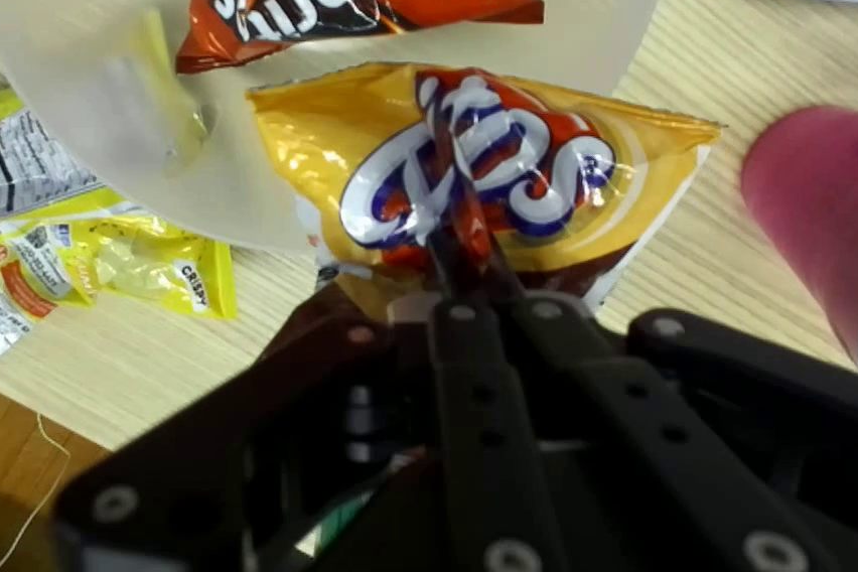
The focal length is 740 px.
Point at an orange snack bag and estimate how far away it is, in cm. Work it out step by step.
Position in the image: (575, 160)
Edge pixels: (265, 149), (671, 206)
Size in pixels = √((671 - 265)² + (206 - 149)²) = 410 px
Real size ≈ 8.6 cm
Distance from the camera = focal length × real size / size in pixels = 740 × 8.6 / 410 = 15.5 cm
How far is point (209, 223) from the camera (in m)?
0.251
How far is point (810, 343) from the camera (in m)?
0.329
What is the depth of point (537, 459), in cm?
8.6
